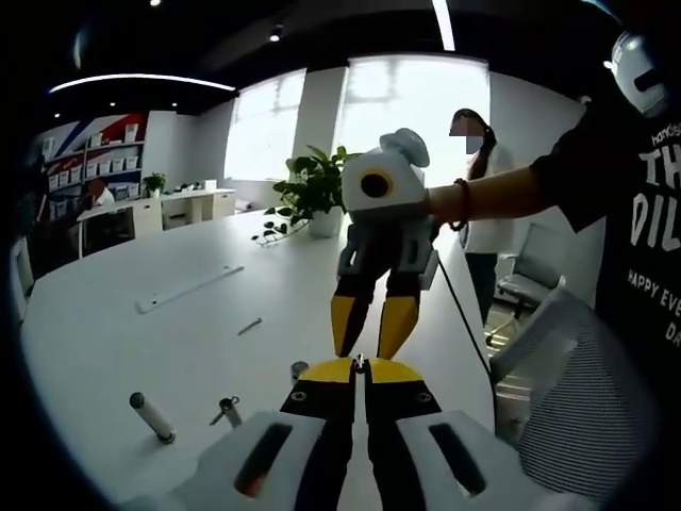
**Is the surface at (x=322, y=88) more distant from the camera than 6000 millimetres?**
no

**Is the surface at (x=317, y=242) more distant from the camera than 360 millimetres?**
yes

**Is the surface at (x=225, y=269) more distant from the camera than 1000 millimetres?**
no

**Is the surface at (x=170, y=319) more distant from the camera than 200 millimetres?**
yes

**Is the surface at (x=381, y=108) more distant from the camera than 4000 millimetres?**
no

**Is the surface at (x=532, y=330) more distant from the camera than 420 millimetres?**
no

